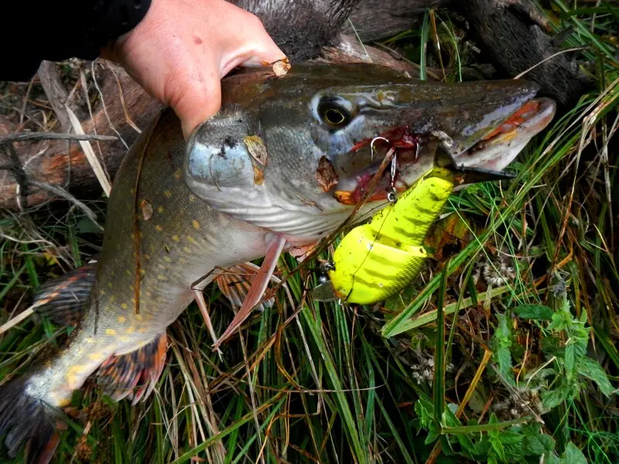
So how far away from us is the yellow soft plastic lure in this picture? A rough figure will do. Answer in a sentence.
The yellow soft plastic lure is at a depth of 31 centimeters.

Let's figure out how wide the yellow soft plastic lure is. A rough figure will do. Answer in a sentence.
To fit around the yellow soft plastic lure, the fingers should spread 3 centimeters.

